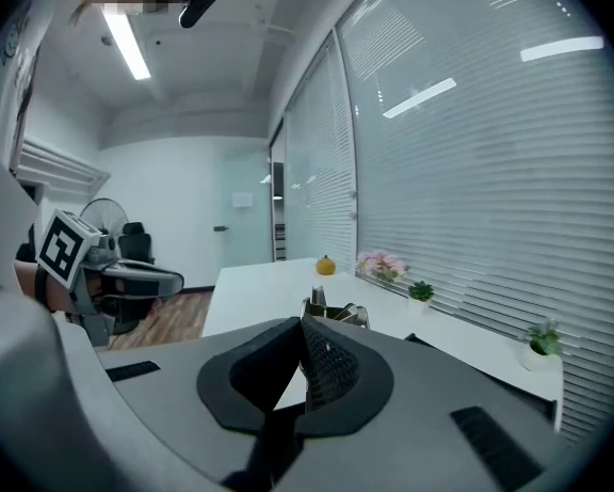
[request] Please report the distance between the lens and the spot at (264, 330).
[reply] Looks like 0.086 m.
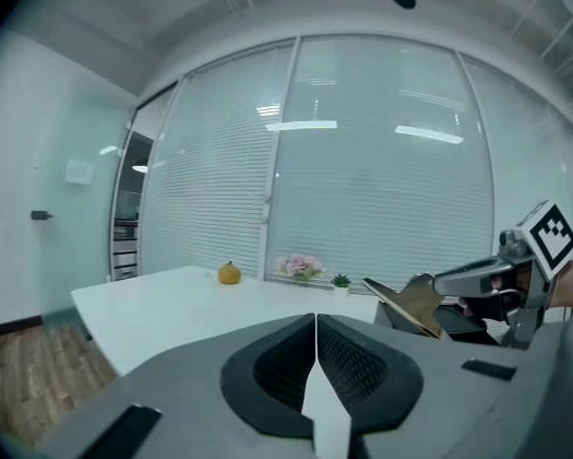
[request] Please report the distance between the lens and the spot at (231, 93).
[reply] Looks like 0.907 m.
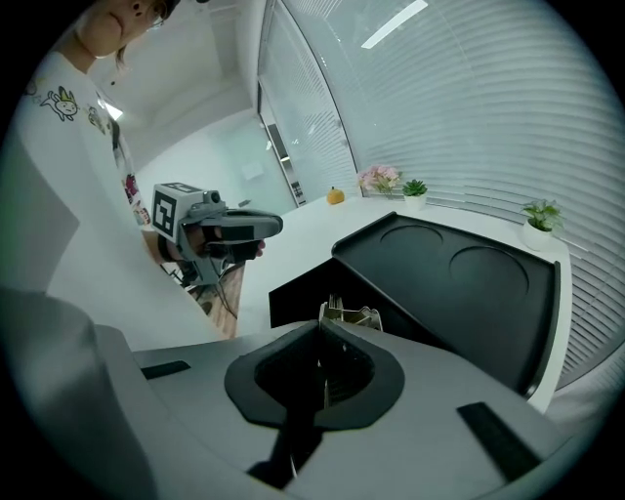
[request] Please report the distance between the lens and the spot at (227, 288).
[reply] Looks like 2.040 m.
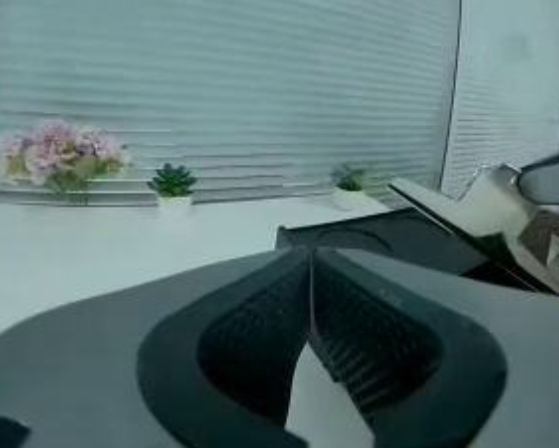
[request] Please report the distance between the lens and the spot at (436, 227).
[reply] Looks like 0.384 m.
